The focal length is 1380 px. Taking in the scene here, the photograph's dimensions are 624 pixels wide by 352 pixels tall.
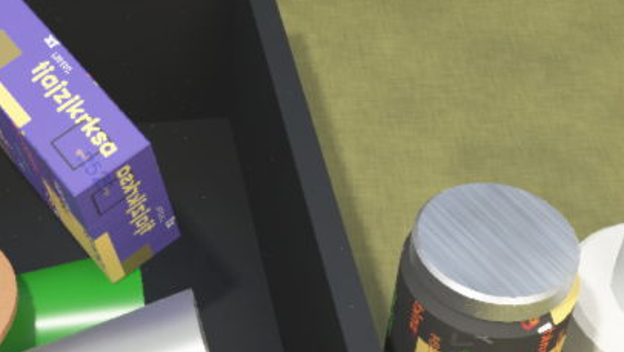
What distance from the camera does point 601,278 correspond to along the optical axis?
2.352ft

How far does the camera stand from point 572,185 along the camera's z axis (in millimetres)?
820

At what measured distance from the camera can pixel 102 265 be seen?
2.041 feet

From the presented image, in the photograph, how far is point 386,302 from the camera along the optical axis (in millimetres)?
740

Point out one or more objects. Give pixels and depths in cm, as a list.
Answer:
- jar (480, 320): 59.9 cm
- box (28, 92): 58.5 cm

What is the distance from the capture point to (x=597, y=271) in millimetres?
721

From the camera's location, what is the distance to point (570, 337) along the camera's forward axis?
70.8 cm

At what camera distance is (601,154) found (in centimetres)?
84.3

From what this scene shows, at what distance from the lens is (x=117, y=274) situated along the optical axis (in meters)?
0.628
